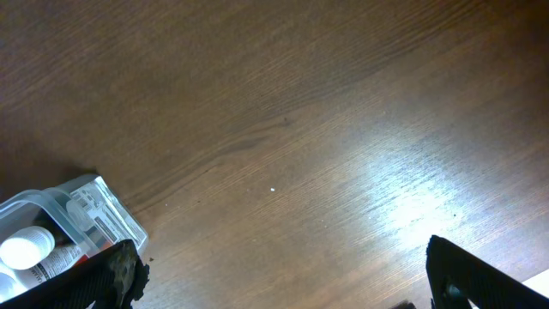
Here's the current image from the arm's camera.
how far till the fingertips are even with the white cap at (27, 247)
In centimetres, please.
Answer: Roughly 9.7 cm
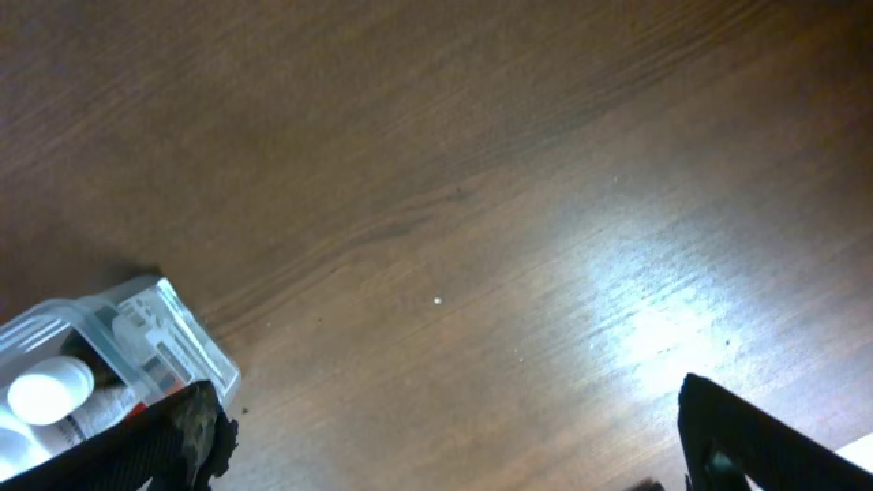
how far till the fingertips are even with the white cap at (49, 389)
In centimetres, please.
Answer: Roughly 9.9 cm
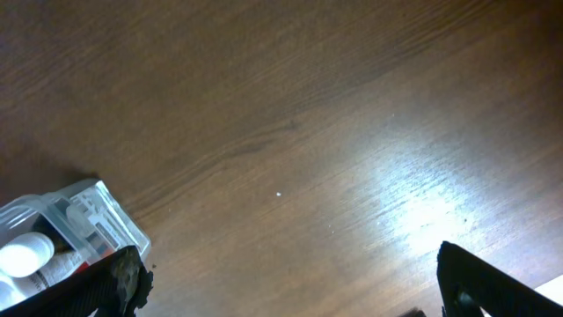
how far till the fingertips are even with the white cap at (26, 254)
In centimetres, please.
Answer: Roughly 9.6 cm
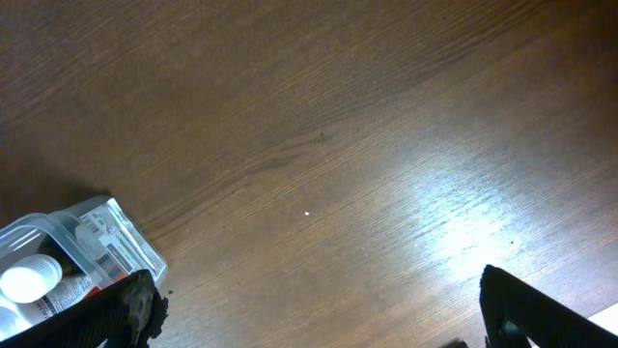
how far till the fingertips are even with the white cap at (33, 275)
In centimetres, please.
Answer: Roughly 9.8 cm
